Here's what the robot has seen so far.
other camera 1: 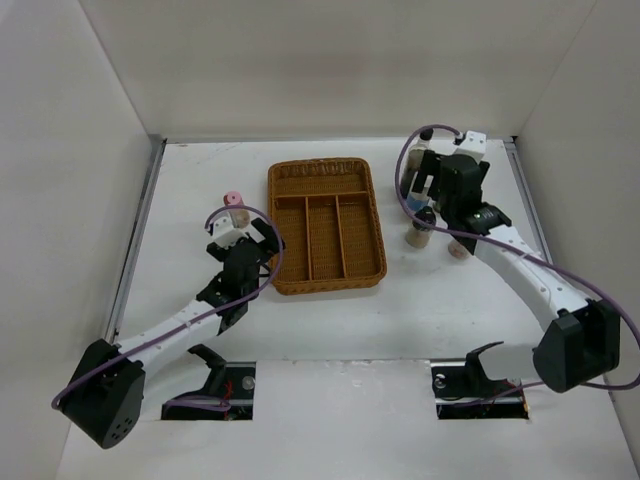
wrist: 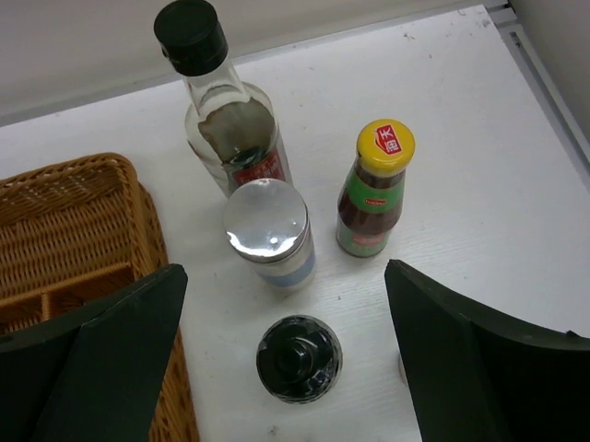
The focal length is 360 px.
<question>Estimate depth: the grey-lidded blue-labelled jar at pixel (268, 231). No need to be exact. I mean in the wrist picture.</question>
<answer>235 mm</answer>
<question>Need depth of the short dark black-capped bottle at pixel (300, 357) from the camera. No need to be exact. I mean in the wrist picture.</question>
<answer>234 mm</answer>
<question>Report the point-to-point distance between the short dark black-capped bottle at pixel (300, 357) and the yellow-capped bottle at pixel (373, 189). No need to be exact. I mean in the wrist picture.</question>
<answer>118 mm</answer>
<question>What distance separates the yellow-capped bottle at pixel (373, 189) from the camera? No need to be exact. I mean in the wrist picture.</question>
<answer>231 mm</answer>
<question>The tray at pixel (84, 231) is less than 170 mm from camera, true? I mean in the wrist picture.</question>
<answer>no</answer>
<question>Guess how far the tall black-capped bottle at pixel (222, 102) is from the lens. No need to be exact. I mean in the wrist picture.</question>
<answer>208 mm</answer>
